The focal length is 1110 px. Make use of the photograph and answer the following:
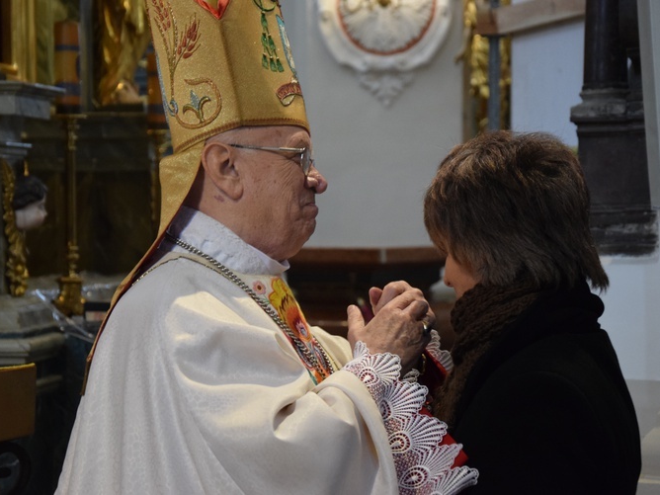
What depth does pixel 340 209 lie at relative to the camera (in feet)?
32.0

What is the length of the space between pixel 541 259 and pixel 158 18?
3.47 ft

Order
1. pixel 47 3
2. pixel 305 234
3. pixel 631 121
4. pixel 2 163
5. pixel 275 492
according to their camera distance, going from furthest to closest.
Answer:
pixel 47 3 > pixel 2 163 > pixel 631 121 > pixel 305 234 > pixel 275 492

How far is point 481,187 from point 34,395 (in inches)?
97.5

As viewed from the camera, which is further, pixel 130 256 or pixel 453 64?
pixel 453 64

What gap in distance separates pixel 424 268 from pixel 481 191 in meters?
7.30

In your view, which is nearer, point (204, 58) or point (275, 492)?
point (275, 492)

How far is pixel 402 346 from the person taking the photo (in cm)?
231

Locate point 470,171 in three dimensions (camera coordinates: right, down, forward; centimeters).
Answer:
(28, -15, 221)

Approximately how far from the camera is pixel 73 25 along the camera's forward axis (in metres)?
6.32

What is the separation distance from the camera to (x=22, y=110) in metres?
5.15

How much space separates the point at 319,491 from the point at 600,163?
271cm

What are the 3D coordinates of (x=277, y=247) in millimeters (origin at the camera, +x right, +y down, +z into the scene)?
(-116, 0, 2439)

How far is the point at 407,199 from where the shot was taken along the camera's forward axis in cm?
964

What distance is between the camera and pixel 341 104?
31.8ft

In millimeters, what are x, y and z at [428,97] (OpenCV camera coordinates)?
(850, -1298, 9616)

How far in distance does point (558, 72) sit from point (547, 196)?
4295 mm

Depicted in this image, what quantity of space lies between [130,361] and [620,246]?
2.47 metres

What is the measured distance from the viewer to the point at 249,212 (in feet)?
7.89

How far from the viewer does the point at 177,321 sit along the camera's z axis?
2.21 m

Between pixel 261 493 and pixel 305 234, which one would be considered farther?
pixel 305 234

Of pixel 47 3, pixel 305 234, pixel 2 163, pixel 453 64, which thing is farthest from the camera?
pixel 453 64

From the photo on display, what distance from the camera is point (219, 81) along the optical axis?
2.48 metres
